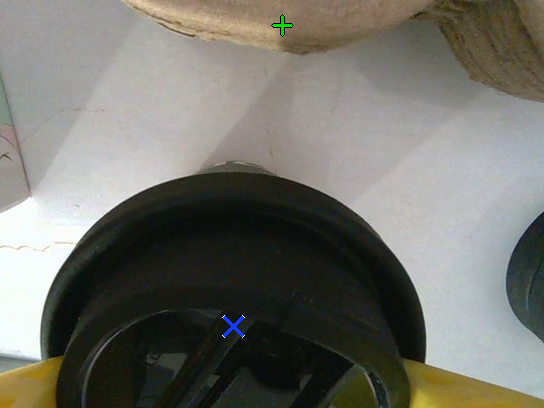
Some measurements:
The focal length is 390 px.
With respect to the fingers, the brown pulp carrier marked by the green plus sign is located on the right.
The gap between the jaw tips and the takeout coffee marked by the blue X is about 0.018 meters.
